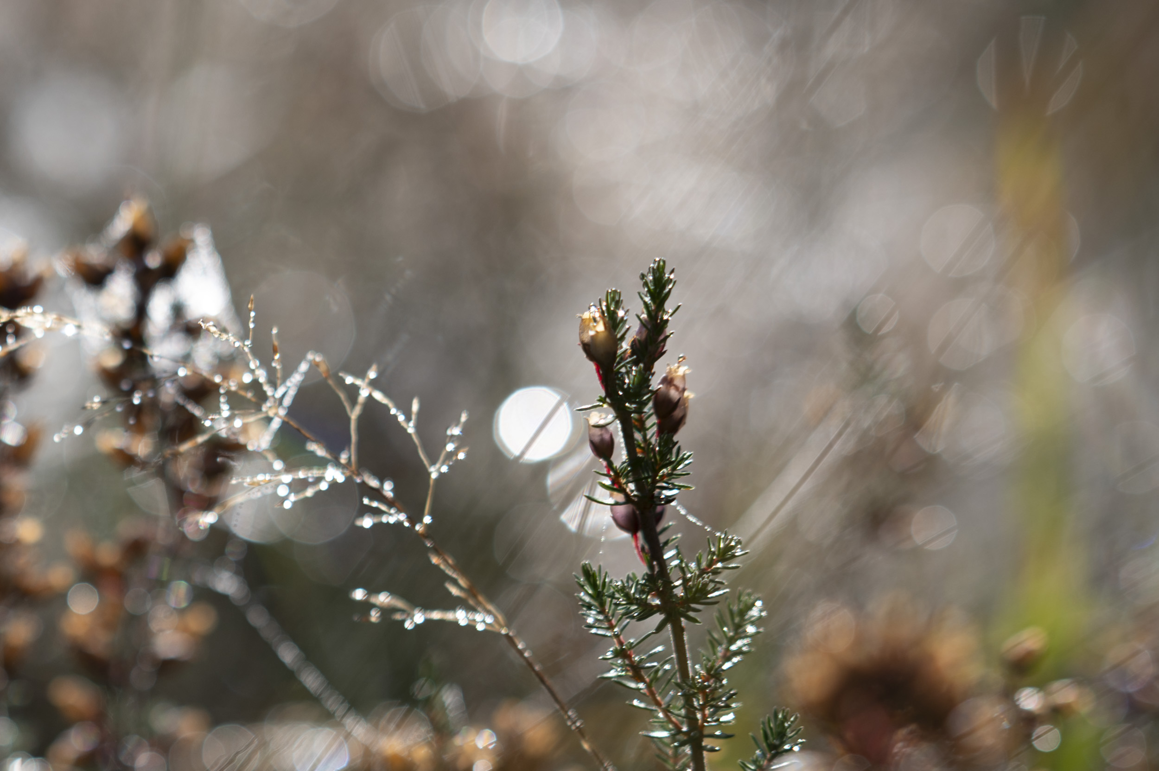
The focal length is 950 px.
Can the hand, opened 0.05 m, get around the dried brown flower head at pixel (883, 677)? yes
